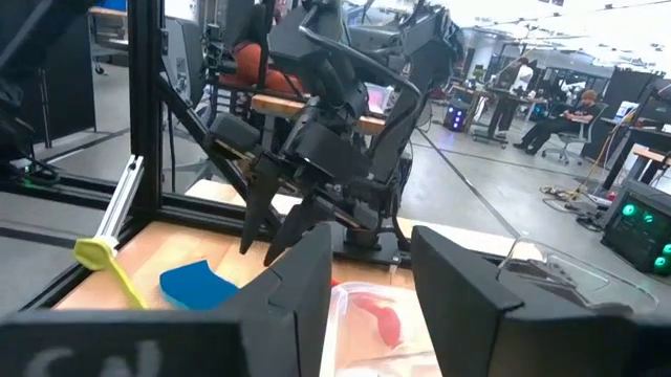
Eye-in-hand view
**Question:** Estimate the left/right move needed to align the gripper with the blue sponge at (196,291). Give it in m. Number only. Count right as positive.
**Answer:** -0.182

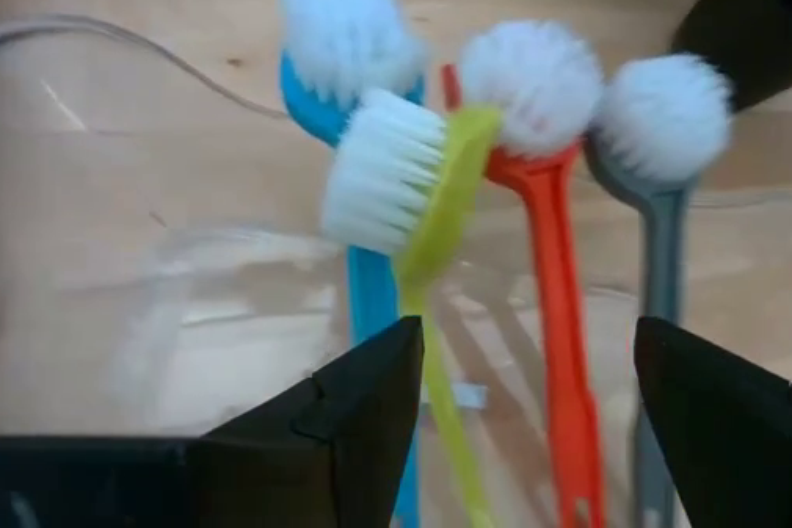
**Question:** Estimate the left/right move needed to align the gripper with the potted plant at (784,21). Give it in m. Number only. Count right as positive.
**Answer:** 0.126

